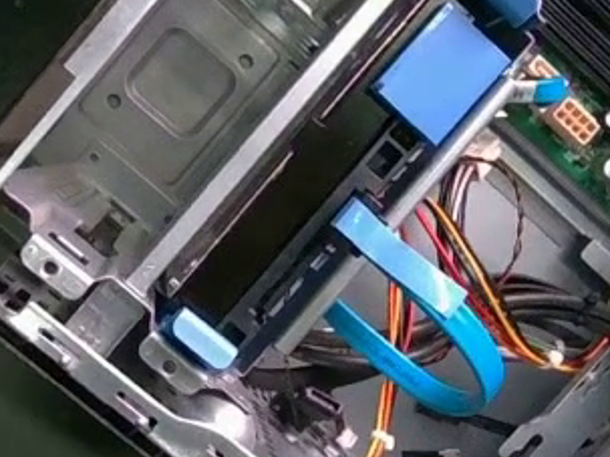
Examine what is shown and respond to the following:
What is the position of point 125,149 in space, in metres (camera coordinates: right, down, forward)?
(-0.075, -0.033, 0.326)

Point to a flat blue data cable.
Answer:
(486, 363)

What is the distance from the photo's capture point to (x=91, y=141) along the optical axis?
323mm

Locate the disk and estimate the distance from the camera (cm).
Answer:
(292,180), 18.8 cm

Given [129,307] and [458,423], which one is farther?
[458,423]

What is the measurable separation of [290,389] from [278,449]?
0.023 metres

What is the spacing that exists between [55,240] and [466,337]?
0.320 feet

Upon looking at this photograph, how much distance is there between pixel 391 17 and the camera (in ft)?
0.625

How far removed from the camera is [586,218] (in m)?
0.358

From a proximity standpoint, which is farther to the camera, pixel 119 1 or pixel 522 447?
pixel 522 447

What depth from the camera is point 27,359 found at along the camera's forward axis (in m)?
0.164

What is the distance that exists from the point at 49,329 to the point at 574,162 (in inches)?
9.73

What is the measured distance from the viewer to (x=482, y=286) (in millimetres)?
289

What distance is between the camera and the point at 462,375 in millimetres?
362

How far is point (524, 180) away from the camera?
0.351 metres

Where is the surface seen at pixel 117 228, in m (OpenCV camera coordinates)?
(-0.066, 0.000, 0.277)

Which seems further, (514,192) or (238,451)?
(514,192)

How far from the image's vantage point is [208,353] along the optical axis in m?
0.179

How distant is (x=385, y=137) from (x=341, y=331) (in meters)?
0.072
